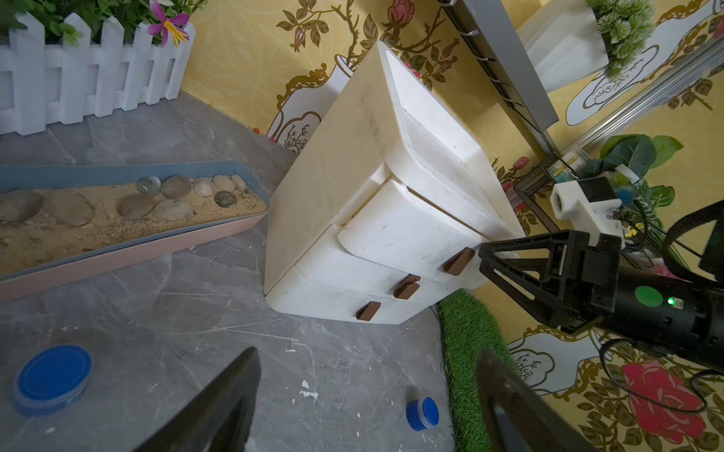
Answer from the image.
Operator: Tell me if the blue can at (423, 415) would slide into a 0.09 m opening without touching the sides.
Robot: Yes
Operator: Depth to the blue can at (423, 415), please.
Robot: 0.345 m
